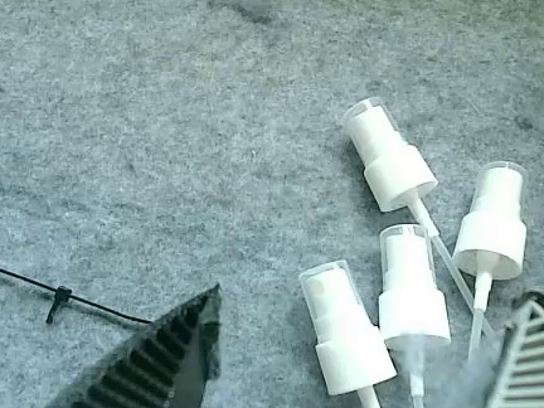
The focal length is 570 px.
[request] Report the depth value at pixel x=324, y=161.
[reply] Roughly 23.6 cm from the viewpoint.
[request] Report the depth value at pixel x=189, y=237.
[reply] Roughly 21.8 cm from the viewpoint.
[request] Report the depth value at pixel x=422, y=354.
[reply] Roughly 18.5 cm from the viewpoint.
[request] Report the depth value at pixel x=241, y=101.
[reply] Roughly 24.8 cm from the viewpoint.
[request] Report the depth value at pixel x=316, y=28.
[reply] Roughly 26.8 cm from the viewpoint.
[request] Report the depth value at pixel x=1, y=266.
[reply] Roughly 20.9 cm from the viewpoint.
